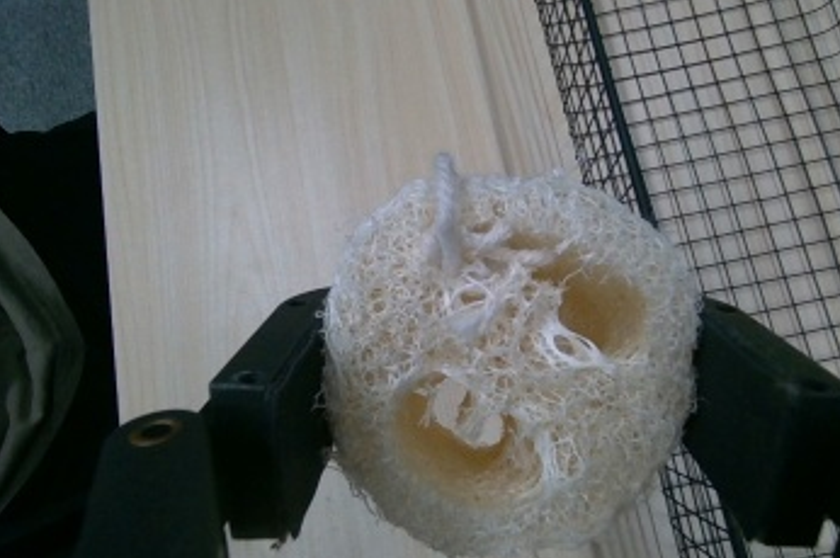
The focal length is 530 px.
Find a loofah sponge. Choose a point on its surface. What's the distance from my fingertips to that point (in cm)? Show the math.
Where the fingertips would meet: pixel (492, 314), depth ≈ 11.2 cm
Loofah sponge: pixel (511, 326), depth ≈ 7.6 cm
Ahead = object depth − fingertip depth = 7.6 − 11.2 = -3.6 cm
Right of the fingertips ≈ 0.0 cm
Down from the fingertips ≈ 0.0 cm
Distance = √(ahead² + right² + down²) = √((-3.6)² + 0.0² + 0.0²) = 3.6 cm
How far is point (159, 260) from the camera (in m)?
0.267
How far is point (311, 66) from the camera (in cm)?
28.4
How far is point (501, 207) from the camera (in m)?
0.079
